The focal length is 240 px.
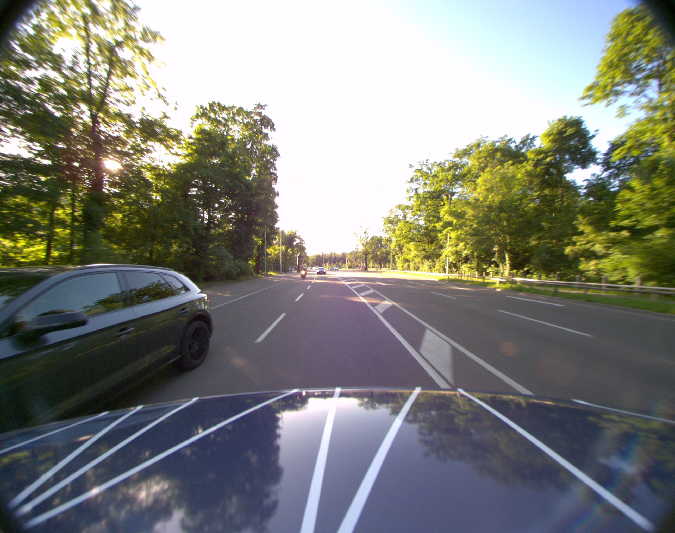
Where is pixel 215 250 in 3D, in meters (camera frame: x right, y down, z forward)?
(-11.92, -1.78, 22.98)

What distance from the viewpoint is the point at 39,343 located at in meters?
1.81

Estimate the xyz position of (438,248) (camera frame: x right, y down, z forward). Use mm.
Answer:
(16453, -3393, 39299)

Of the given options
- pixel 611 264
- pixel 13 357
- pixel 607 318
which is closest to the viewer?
pixel 13 357

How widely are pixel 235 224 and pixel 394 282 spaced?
1772 centimetres

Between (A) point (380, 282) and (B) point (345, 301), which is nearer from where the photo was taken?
(B) point (345, 301)

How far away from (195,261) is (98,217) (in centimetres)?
1452

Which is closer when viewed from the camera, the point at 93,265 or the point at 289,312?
the point at 289,312

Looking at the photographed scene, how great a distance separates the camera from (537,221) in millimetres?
19992

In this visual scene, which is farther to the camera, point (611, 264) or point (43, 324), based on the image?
point (611, 264)

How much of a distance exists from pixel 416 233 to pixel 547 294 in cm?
3147

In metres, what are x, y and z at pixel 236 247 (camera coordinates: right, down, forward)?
(-11.62, -2.40, 26.88)

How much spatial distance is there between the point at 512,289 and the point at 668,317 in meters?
7.30

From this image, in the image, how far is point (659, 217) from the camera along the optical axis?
12.9 m

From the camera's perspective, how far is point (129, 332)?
2625mm

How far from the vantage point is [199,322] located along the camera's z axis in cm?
391

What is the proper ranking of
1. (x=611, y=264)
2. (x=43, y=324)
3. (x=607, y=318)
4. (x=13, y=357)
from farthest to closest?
(x=611, y=264)
(x=607, y=318)
(x=43, y=324)
(x=13, y=357)

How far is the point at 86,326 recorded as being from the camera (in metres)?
2.69

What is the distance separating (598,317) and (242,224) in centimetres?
2738

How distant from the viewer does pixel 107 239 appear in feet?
46.0

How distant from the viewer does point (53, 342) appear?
6.17 ft

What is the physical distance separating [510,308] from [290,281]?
70.2ft

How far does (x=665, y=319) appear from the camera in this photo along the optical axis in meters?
6.67
